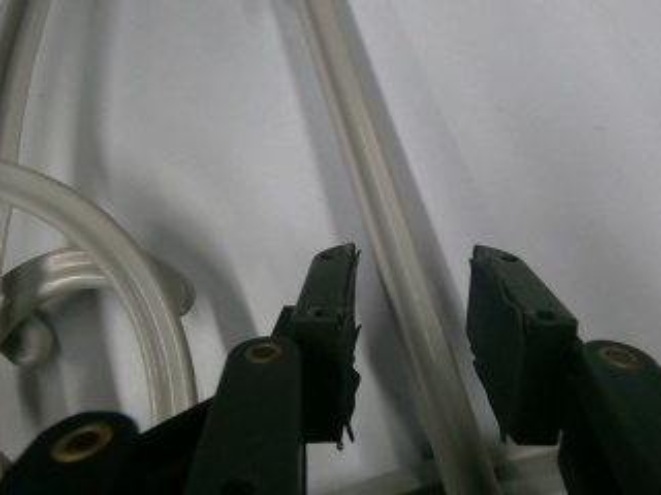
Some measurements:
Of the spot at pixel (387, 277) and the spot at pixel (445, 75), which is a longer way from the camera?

The spot at pixel (445, 75).

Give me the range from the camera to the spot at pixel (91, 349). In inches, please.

5.1 inches.

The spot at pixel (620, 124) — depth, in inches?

5.1 inches.

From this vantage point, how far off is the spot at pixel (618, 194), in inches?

4.9 inches.

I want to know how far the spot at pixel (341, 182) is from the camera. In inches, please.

5.2 inches.

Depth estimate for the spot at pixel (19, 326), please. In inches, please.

4.9 inches.

